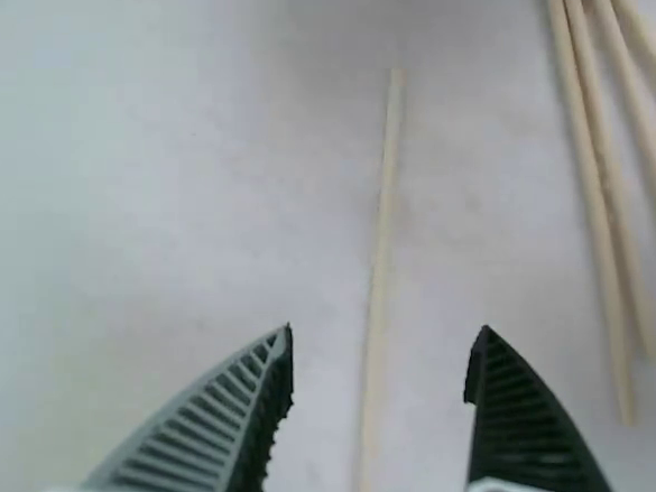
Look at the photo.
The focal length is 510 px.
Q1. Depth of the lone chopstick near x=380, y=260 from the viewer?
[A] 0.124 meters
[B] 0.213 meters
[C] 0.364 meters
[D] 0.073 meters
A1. [B]

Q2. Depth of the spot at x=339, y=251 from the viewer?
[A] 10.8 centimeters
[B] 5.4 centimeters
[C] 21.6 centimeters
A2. [C]

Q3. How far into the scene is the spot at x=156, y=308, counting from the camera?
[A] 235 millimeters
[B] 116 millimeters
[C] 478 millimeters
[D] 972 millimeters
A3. [A]

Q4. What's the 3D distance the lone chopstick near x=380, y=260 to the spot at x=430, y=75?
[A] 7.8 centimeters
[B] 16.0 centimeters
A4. [A]

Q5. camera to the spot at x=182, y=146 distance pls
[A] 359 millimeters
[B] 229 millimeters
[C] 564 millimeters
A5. [B]

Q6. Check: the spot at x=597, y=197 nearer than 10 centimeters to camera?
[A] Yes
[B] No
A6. [B]

